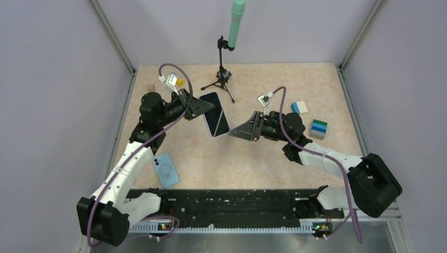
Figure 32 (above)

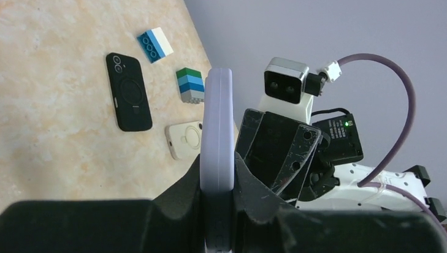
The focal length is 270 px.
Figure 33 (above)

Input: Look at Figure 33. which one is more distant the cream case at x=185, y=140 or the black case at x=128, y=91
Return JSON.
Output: {"answer": "cream case"}
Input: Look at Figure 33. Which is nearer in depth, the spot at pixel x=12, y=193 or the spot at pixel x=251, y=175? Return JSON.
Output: {"answer": "spot at pixel x=251, y=175"}
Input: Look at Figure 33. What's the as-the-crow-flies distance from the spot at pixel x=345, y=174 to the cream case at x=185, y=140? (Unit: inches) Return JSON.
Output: {"answer_in": 13.3}
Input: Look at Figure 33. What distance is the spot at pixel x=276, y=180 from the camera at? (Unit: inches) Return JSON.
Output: {"answer_in": 10.2}
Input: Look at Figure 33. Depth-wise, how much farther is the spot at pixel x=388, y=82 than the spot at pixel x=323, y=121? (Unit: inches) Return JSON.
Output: {"answer_in": 13.6}
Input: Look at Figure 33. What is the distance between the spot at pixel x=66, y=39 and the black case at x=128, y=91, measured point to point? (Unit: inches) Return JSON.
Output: {"answer_in": 5.1}
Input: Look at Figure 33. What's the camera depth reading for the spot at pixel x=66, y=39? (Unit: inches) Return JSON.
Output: {"answer_in": 16.7}
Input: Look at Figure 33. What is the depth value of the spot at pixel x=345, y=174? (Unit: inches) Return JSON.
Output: {"answer_in": 16.3}
